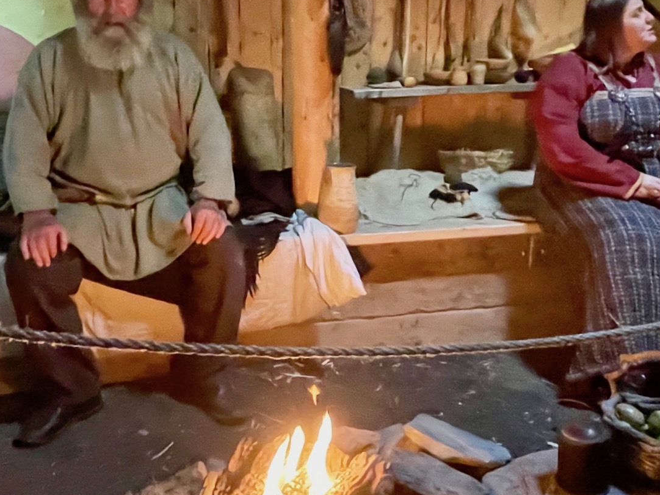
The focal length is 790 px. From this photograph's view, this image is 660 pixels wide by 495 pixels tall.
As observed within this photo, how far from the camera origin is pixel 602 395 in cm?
273

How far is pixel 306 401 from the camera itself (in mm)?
2900

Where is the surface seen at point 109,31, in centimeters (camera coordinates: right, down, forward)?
(-74, -73, 262)

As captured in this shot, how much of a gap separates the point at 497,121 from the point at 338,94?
1059 millimetres

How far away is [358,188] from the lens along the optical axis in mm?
3727

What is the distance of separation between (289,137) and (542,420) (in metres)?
2.17

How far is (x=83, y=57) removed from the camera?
2.66m

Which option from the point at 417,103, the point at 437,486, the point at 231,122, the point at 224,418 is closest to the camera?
the point at 437,486

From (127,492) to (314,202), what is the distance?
4.72ft

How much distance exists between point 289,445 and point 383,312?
4.17 feet

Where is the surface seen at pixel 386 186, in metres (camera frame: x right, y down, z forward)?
(0.27, -0.30, 3.77)

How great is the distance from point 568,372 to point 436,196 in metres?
1.05

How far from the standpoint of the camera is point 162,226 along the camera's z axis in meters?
2.68

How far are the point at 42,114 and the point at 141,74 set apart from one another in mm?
358

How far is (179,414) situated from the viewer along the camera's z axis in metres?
2.77

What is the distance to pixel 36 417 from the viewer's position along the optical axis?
2.63 m

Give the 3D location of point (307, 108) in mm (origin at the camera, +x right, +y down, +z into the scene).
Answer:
(-88, -551, 3081)

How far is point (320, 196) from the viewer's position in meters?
3.14

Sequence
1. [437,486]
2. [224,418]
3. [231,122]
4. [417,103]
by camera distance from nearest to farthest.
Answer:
[437,486]
[224,418]
[231,122]
[417,103]

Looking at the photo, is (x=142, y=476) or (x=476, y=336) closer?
(x=142, y=476)

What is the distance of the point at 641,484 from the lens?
6.91 feet

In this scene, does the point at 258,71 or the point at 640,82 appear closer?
the point at 640,82

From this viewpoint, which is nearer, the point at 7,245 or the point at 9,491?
the point at 9,491
